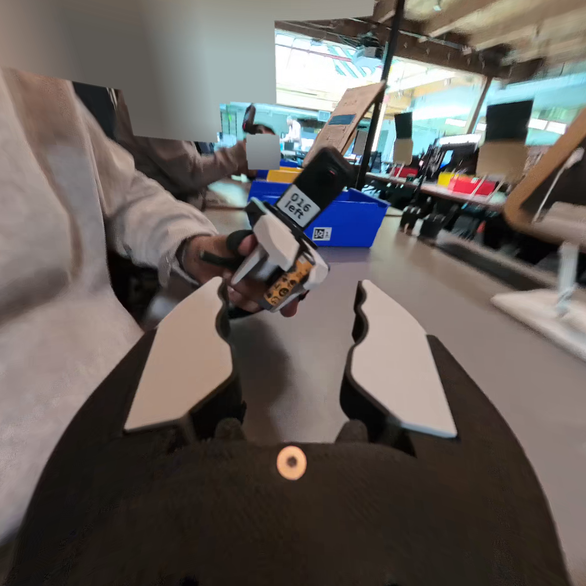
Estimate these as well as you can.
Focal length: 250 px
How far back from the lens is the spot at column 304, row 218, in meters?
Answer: approximately 0.278 meters
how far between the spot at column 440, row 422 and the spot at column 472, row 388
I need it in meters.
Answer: approximately 0.018 meters
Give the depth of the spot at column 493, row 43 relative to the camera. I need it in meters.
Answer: approximately 4.972 meters
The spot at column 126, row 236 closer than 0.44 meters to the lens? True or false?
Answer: true
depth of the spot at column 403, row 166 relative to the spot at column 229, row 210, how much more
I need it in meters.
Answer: approximately 1.932 meters
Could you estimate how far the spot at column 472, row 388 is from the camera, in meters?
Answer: approximately 0.071 meters
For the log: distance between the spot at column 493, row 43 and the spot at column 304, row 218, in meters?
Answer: approximately 7.939 meters
